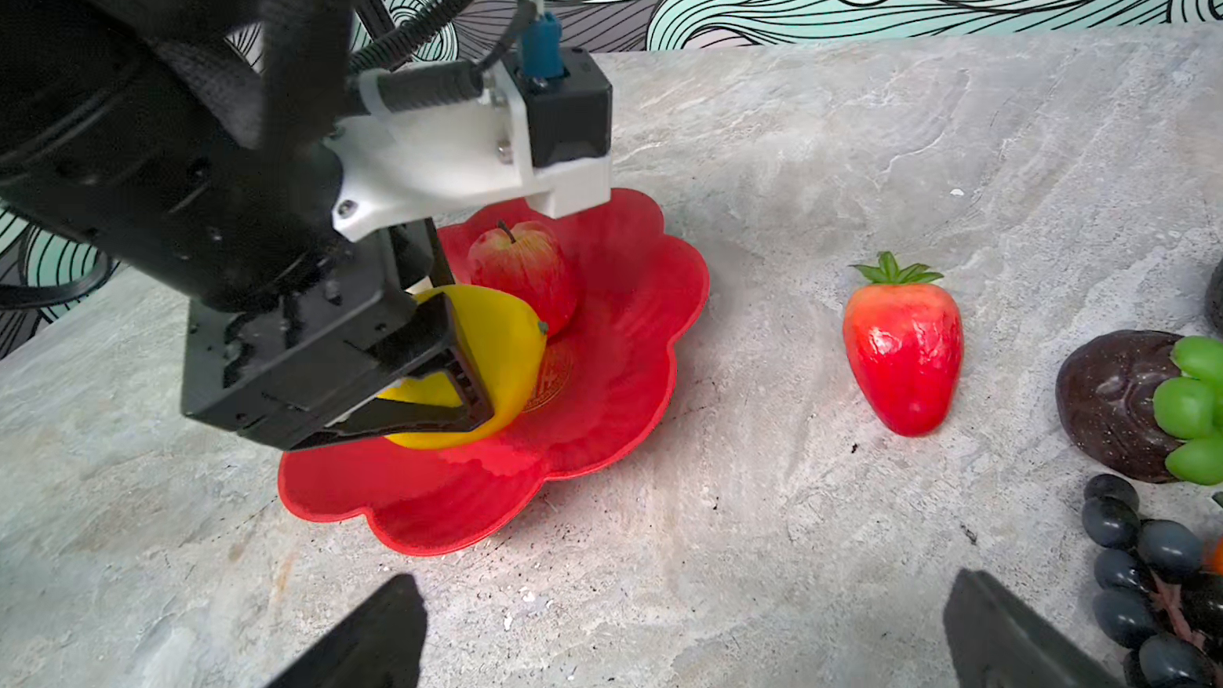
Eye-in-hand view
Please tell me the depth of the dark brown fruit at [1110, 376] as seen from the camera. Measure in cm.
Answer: I'd estimate 21.8 cm.
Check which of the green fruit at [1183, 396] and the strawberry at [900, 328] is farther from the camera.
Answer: The more distant is the strawberry.
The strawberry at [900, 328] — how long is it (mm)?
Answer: Around 80 mm long.
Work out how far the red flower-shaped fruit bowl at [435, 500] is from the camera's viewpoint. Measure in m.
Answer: Looks like 0.274 m.
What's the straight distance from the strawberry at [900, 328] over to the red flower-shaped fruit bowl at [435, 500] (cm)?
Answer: Straight line: 25.0 cm.
